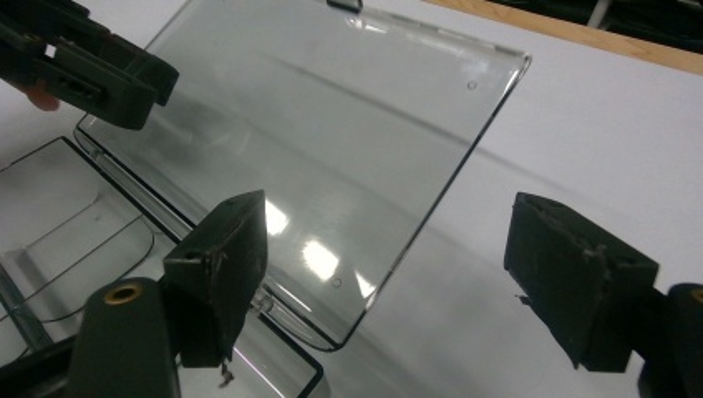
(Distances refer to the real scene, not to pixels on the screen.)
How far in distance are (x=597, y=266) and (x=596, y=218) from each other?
149mm

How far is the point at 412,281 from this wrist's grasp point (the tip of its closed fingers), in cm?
7.1

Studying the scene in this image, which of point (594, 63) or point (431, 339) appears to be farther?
point (594, 63)

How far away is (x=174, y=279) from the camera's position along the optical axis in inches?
2.76

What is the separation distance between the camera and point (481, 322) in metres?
0.158

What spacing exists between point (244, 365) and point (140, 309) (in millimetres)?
100

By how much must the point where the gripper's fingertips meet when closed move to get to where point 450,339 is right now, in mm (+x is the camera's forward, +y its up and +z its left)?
(42, -54, -34)

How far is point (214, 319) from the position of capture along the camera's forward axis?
72 millimetres

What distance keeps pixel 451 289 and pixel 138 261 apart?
0.158 m

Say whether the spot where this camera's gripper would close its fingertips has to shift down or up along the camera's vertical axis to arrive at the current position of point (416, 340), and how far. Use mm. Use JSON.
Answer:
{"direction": "down", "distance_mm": 54}

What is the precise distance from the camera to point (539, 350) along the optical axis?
14.9 cm

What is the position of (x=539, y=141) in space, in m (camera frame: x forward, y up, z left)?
(0.224, 0.035, -0.118)

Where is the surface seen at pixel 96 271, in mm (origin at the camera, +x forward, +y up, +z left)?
(183, -37, 130)

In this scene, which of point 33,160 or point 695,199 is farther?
point 33,160

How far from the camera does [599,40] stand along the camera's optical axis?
32.1 centimetres

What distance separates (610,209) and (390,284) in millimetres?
125

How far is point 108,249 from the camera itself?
19.1 centimetres

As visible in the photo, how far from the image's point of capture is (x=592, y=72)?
266mm

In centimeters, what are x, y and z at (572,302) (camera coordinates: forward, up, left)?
(7.0, -2.1, -4.4)

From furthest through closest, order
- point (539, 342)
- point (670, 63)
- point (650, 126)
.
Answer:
point (670, 63) → point (650, 126) → point (539, 342)

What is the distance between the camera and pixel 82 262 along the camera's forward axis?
187 mm

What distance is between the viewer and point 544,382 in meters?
0.142

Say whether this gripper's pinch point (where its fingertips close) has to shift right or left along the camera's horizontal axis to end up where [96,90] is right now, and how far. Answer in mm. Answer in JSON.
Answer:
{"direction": "left", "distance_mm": 121}

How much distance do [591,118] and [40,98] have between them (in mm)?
305

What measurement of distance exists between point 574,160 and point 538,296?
164mm

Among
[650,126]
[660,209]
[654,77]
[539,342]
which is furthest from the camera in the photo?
[654,77]

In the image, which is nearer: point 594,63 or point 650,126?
point 650,126
